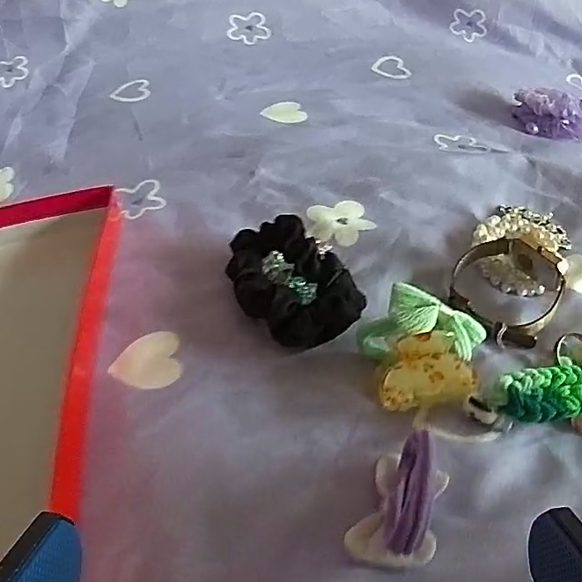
Query: At a 70mm opening, is the black scrunchie too wide for the gripper fingers? (Y/N)
Result: N
Query: With the black scrunchie as reference, answer right or left: where is the purple hair clip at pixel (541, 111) in the image?
Result: right
Query: Considering only the image's vertical axis, to reach the purple hair clip, which way does the black scrunchie need to move?
Result: up
